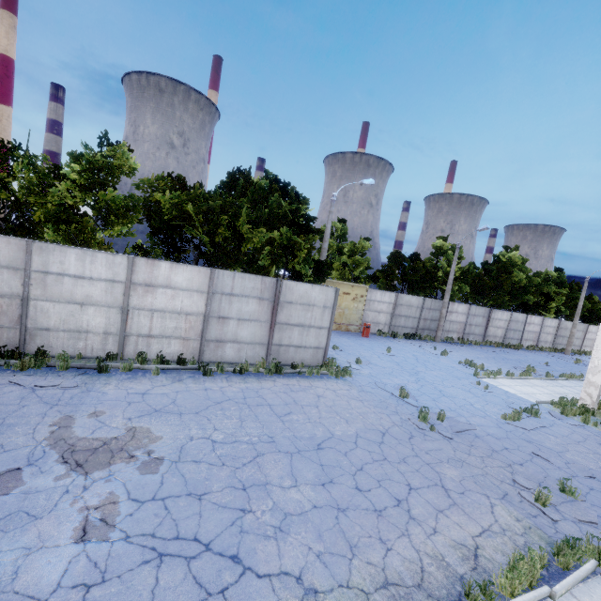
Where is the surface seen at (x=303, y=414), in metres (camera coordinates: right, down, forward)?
(0.10, 3.45, 9.09)

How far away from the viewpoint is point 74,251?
970cm

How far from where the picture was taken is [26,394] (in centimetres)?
759

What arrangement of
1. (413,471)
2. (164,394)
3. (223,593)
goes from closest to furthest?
(223,593), (413,471), (164,394)

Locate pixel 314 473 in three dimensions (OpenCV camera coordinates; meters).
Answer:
(0.30, 3.75, 6.51)

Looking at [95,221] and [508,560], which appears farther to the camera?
[95,221]

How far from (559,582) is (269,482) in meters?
5.06

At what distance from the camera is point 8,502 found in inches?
182

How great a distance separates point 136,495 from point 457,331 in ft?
98.7

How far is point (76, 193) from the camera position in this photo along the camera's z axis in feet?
37.3

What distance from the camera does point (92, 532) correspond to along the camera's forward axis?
14.4 ft

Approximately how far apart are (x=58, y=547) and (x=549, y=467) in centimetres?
1137

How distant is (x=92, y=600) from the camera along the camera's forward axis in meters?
3.58

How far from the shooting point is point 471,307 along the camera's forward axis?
2939cm

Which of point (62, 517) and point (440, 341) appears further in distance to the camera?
point (440, 341)

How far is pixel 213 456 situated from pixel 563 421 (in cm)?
1422

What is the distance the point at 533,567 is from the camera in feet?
15.6

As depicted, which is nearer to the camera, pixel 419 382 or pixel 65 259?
pixel 65 259

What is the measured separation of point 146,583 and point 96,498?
1833mm

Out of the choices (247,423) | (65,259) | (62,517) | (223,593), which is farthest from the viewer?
(65,259)

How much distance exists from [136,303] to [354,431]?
8476 mm

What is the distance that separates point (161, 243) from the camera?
16328 mm

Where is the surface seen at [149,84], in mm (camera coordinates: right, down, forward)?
(-36175, -51727, 72125)
